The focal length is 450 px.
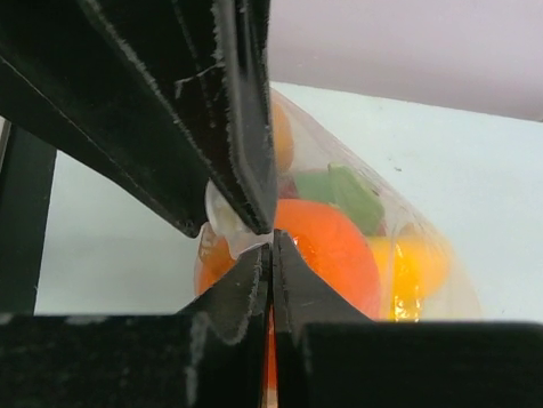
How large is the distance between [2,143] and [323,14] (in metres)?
0.330

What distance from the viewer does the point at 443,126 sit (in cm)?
53.5

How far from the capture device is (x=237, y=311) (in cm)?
8.4

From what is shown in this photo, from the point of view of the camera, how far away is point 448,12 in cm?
48.5

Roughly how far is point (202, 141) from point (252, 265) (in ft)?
0.117

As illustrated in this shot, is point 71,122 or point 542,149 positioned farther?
point 542,149

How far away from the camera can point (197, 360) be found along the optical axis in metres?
0.036

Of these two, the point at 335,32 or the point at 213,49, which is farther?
the point at 335,32

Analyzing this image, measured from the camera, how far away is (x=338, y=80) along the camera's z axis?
545mm

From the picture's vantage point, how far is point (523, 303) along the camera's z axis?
0.425 meters

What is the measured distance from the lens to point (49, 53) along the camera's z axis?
86 millimetres

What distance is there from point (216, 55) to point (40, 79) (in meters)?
0.041

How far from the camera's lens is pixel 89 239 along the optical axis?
0.328 meters

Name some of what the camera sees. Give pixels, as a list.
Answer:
- bag (420, 221)
- yellow fruit (418, 262)

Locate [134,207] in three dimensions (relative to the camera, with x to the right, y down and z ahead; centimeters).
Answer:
(-10.8, 0.3, 35.3)

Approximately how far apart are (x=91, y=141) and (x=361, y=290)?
0.109m

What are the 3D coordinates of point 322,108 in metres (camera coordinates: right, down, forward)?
(0.055, -0.104, 0.482)

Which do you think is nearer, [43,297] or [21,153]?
[43,297]
